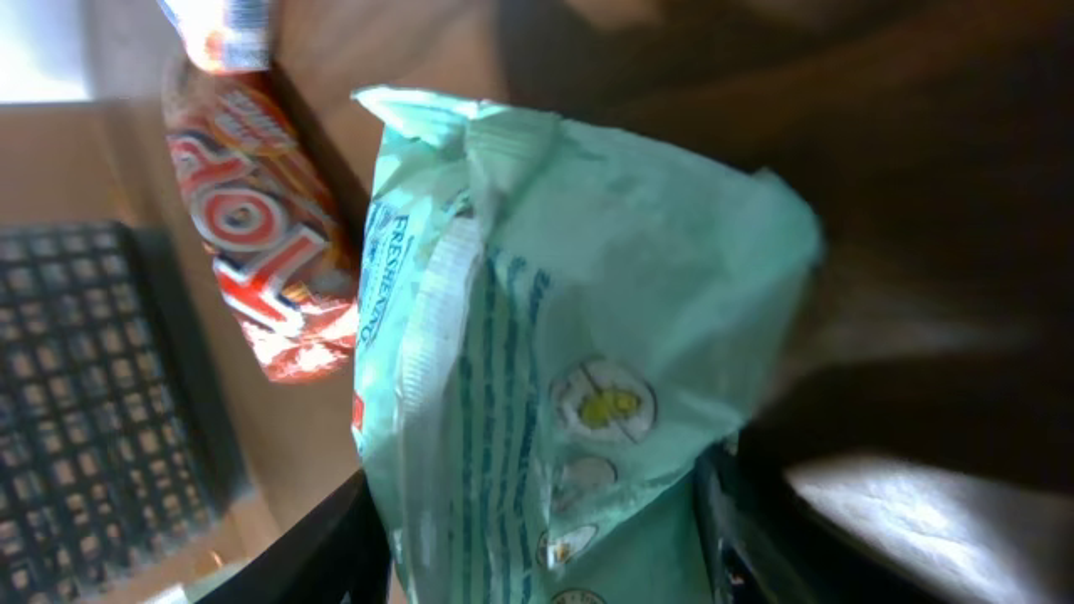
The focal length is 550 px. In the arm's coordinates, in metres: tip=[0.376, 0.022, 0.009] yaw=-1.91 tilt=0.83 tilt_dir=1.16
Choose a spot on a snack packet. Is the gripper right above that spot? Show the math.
Snack packet: at (588, 262)
Where the gripper would land: (530, 499)
Offset right in the image ~ 0.009 m
Offset up in the image ~ 0.044 m
Image right, in the arm's axes = (cos(yaw), sin(yaw)) = (cos(-1.91), sin(-1.91)) = (-0.333, -0.943)
Image up, in the arm's axes = (-sin(yaw), cos(yaw)) = (0.943, -0.333)
Move = offset right * image right + offset up * image up = 0.009 * (-0.333, -0.943) + 0.044 * (0.943, -0.333) = (0.038, -0.023) m
Target = tip + move = (0.376, 0.022) + (0.038, -0.023) = (0.414, -0.001) m
Distance to move = sqrt(0.038**2 + (-0.023)**2) = 0.044 m
Lined up (within 0.02 m)? 0.044 >= 0.02, so no
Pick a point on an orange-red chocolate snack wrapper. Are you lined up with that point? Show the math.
Orange-red chocolate snack wrapper: at (259, 202)
Where the gripper would land: (530, 499)
Offset right in the image ~ -0.127 m
Offset up in the image ~ 0.034 m
Image right, in the arm's axes = (cos(yaw), sin(yaw)) = (cos(-1.91), sin(-1.91)) = (-0.333, -0.943)
Image up, in the arm's axes = (-sin(yaw), cos(yaw)) = (0.943, -0.333)
Move = offset right * image right + offset up * image up = -0.127 * (-0.333, -0.943) + 0.034 * (0.943, -0.333) = (0.074, 0.108) m
Target = tip + move = (0.376, 0.022) + (0.074, 0.108) = (0.450, 0.130) m
Distance to move = sqrt(0.074**2 + 0.108**2) = 0.131 m
Lined up (within 0.02 m)? 0.131 >= 0.02, so no
